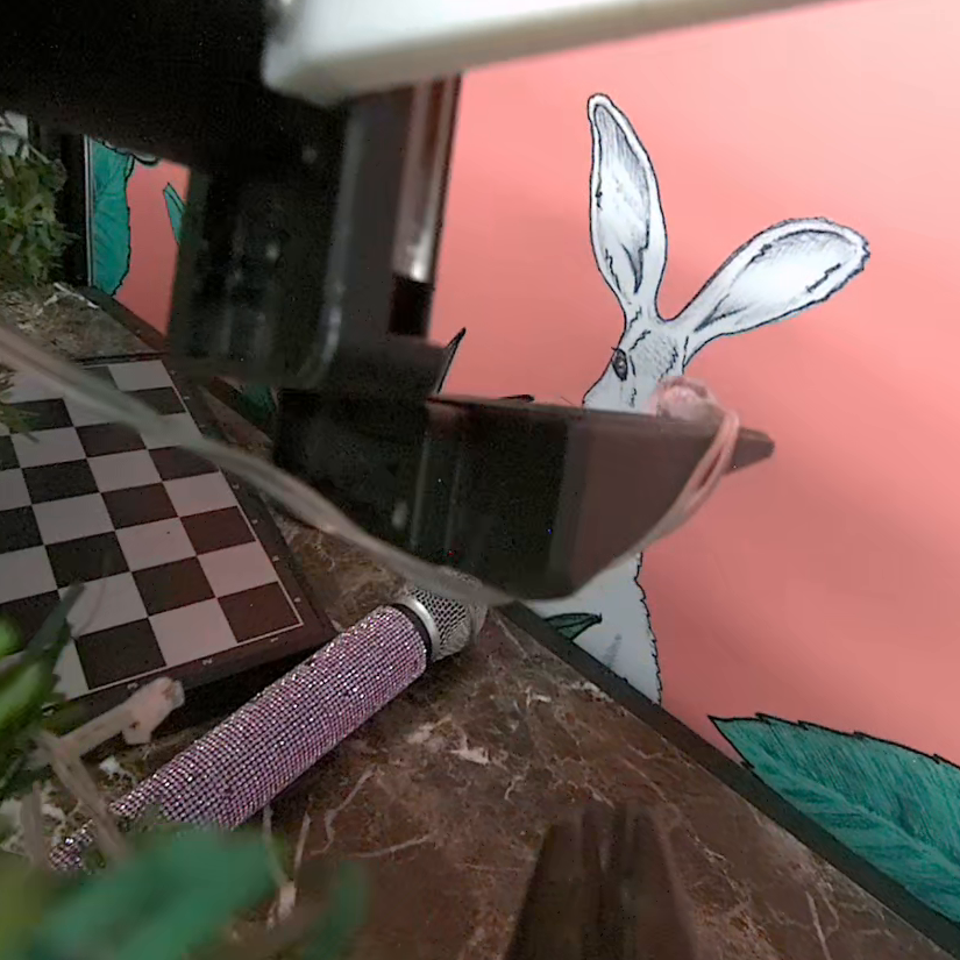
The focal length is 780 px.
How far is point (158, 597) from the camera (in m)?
0.40
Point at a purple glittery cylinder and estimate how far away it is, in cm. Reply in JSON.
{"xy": [270, 740], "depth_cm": 34.5}
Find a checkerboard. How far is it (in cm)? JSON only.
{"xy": [100, 507], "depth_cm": 43.0}
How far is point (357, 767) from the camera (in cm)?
38.5
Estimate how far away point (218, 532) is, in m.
0.44
